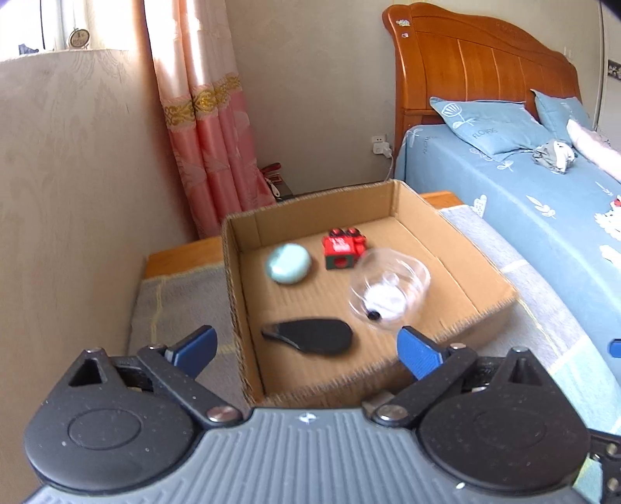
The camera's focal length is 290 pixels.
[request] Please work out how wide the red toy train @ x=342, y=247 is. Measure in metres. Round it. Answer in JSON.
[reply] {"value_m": 0.05}
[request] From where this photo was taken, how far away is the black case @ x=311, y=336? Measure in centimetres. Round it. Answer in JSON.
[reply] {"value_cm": 26}
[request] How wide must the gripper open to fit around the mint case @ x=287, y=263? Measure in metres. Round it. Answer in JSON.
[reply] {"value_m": 0.05}
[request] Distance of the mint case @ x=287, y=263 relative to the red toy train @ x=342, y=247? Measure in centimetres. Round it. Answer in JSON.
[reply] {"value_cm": 7}
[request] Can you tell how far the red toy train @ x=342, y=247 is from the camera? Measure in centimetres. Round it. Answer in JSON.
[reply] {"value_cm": 34}
